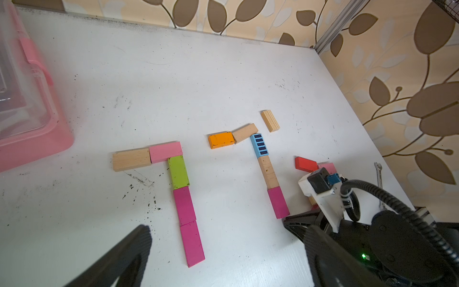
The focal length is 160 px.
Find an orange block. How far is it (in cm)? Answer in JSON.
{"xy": [221, 140], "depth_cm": 37.1}
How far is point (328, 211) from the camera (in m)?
0.270
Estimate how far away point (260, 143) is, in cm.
40.7
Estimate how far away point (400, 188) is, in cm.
53.6
